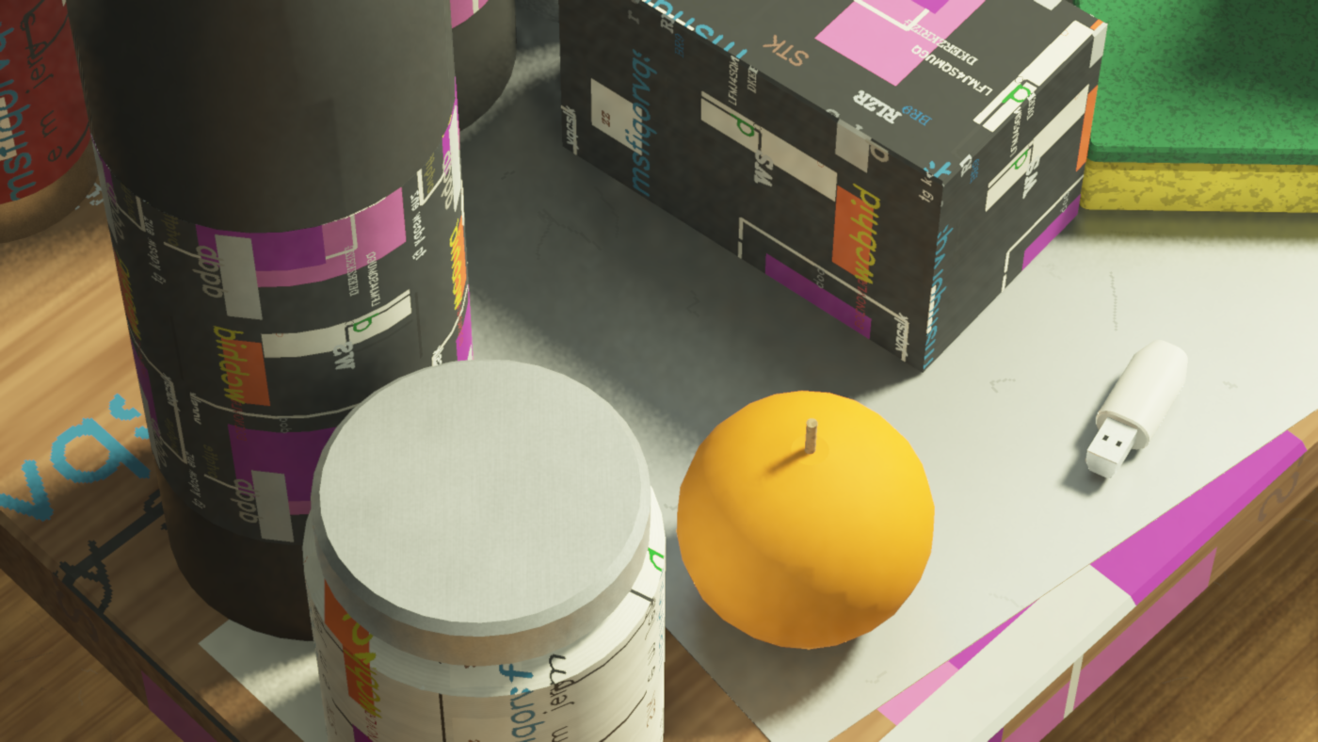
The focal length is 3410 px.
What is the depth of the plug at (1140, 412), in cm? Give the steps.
True size ≈ 1.4 cm
Opposite edges: (1110, 394), (1160, 424)
Apparent size = √((1160 - 1110)² + (424 - 394)²) = 58 px
Depth = focal length × true size / apparent size = 3410 × 1.4 / 58 = 82.3 cm
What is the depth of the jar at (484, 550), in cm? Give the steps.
True size ≈ 7.6 cm
Opposite edges: (303, 550), (664, 550)
Apparent size = 664 - 303 = 361 px
Depth = focal length × true size / apparent size = 3410 × 7.6 / 361 = 71.8 cm
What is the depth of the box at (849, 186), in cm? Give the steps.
True size ≈ 11.6 cm
Opposite edges: (627, 186), (1081, 186)
Apparent size = 1081 - 627 = 454 px
Depth = focal length × true size / apparent size = 3410 × 11.6 / 454 = 87.1 cm
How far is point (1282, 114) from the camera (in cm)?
86.9
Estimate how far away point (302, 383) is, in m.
0.723
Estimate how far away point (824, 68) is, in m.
0.814
